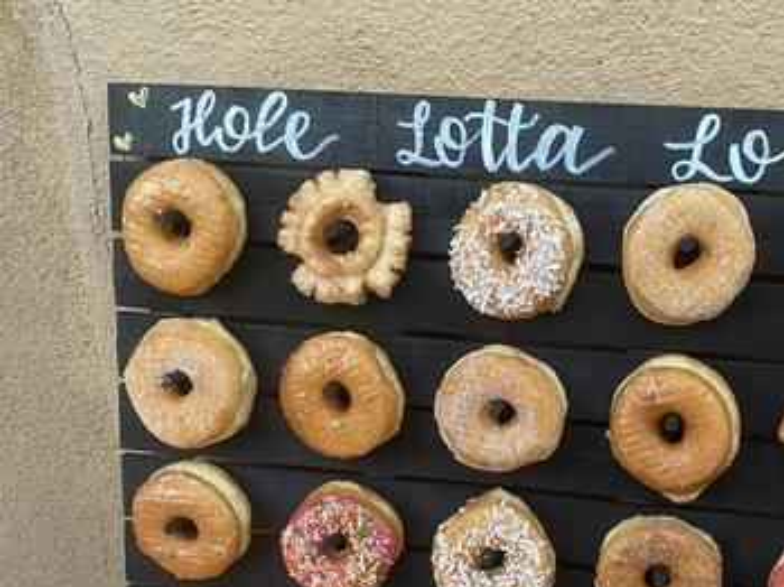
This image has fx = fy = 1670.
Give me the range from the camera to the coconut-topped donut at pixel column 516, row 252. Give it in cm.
Roughly 109.8 centimetres.
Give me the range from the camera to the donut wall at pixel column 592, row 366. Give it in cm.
Roughly 111.8 centimetres.
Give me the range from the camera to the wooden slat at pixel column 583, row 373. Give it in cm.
Roughly 112.1 centimetres.
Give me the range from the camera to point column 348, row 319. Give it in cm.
Roughly 114.6 centimetres.
